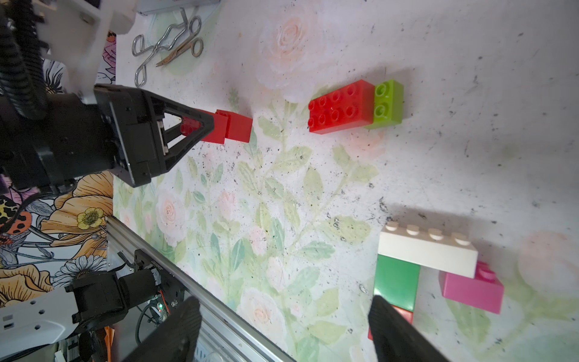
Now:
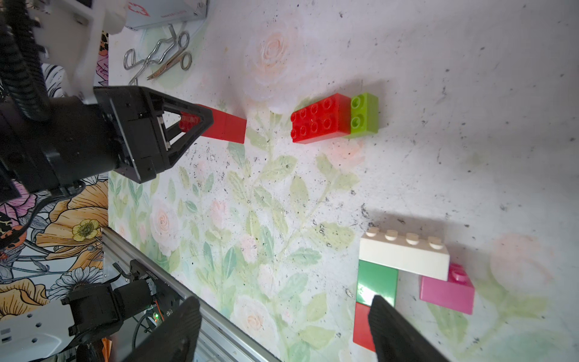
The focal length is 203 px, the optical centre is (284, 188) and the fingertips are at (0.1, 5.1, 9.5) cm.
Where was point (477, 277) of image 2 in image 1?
[503, 276]
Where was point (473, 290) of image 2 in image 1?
[502, 289]
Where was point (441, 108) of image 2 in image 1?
[472, 98]
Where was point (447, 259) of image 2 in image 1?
[475, 256]
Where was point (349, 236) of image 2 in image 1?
[365, 231]
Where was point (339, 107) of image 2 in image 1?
[363, 94]
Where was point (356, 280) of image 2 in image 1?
[373, 275]
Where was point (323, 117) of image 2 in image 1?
[346, 104]
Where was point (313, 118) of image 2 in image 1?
[334, 106]
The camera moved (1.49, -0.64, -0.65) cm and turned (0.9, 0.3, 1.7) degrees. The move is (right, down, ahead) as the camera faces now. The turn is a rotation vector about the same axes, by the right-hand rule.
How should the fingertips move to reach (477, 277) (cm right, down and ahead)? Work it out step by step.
Match in image 1: (503, 276)
Lens distortion: small
Without the rotation = (503, 276) rotated by (-0.9, -0.3, -1.7) degrees = (505, 273)
Shift in x = 505 - 477 = 28 px
Pixels from centre = 505 - 284 = 221 px
Depth = (focal length * move right - pixels from centre * move ahead) / shift = (203 * 1.49 - 221 * (-0.65)) / 28 = (302.47 - (-143.65)) / 28 = 446.12 / 28 = 15.9 cm
Right of the camera ≈ 15.2 cm
Down from the camera ≈ 6.5 cm
Offset = (right, down, depth) - fingertips = (15.2, 6.5, 15.9) - (0.1, 5.1, 9.5) = (15.1, 1.4, 6.4) cm
Is that point where the fingertips would close? no
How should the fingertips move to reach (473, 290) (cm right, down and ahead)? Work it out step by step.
Match in image 1: (502, 289)
Lens distortion: small
Without the rotation = (502, 289) rotated by (-0.9, -0.3, -1.7) degrees = (504, 286)
Shift in x = 504 - 473 = 31 px
Pixels from centre = 504 - 284 = 220 px
Depth = (focal length * move right - pixels from centre * move ahead) / shift = (203 * 1.49 - 220 * (-0.65)) / 31 = (302.47 - (-143)) / 31 = 445.47 / 31 = 14.4 cm
Right of the camera ≈ 13.5 cm
Down from the camera ≈ 6.7 cm
Offset = (right, down, depth) - fingertips = (13.5, 6.7, 14.4) - (0.1, 5.1, 9.5) = (13.4, 1.6, 4.9) cm
Is that point where the fingertips would close? no
